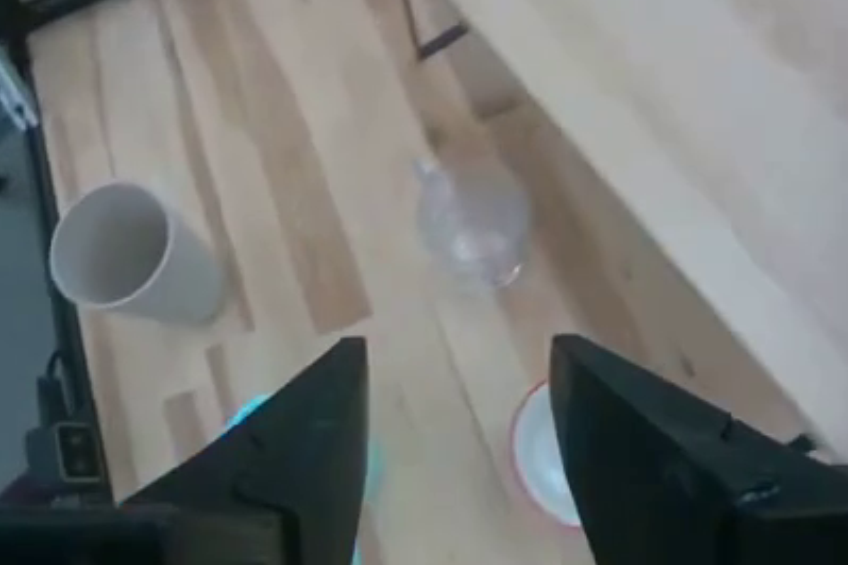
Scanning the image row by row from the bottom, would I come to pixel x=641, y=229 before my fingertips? No.
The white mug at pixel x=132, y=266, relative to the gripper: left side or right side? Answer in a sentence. To reach the white mug at pixel x=132, y=266, the hand has to go left.
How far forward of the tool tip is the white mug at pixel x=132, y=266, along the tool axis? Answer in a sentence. The approach depth from the fingertips to the white mug at pixel x=132, y=266 is about 37.5 centimeters.
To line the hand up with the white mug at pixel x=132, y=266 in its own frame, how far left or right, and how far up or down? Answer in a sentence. Aligning the claw with the white mug at pixel x=132, y=266 in gripper coordinates takes 20.4 centimeters left and 14.2 centimeters down.
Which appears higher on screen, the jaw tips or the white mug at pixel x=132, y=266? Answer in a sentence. The white mug at pixel x=132, y=266 is higher in the image.
